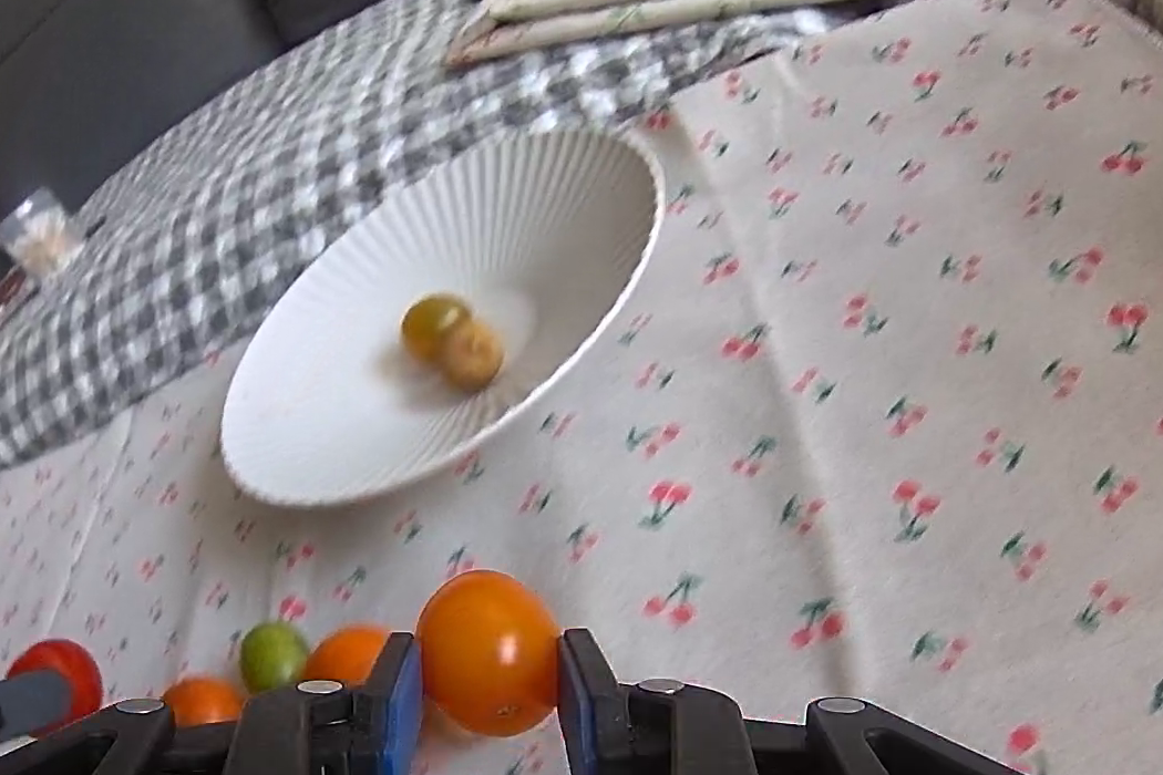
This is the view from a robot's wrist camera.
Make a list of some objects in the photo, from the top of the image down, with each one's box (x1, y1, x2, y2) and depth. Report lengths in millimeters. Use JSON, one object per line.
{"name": "white bowl", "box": [222, 130, 665, 507], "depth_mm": 359}
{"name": "green tomato", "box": [400, 293, 472, 364], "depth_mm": 348}
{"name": "small brown fruit", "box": [439, 318, 504, 393], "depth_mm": 324}
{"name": "green tomato", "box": [239, 621, 309, 694], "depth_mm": 276}

